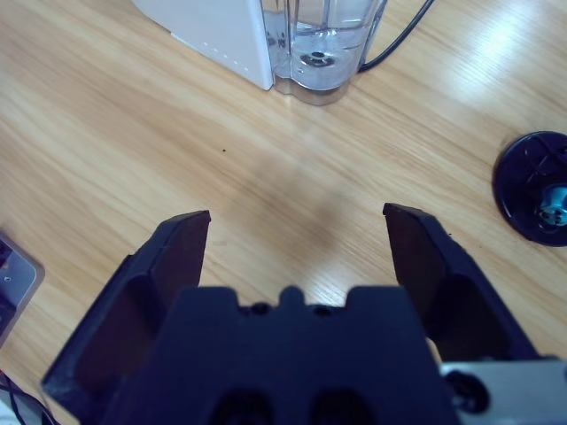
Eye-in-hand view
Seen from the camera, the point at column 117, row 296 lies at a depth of 7 cm.
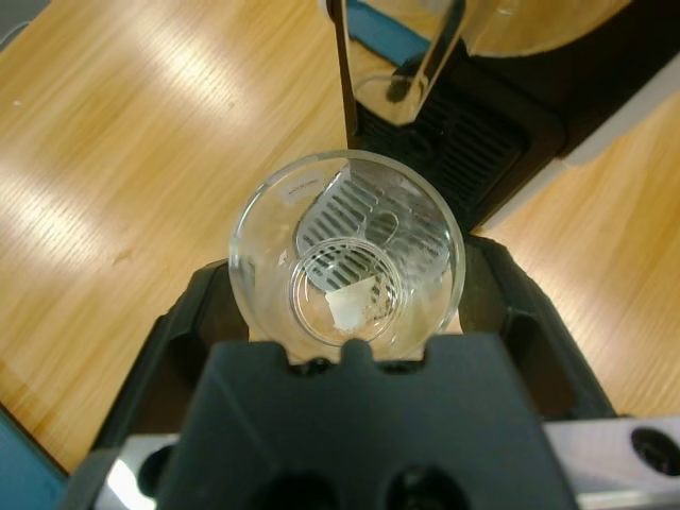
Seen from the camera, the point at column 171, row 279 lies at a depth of 21 cm.
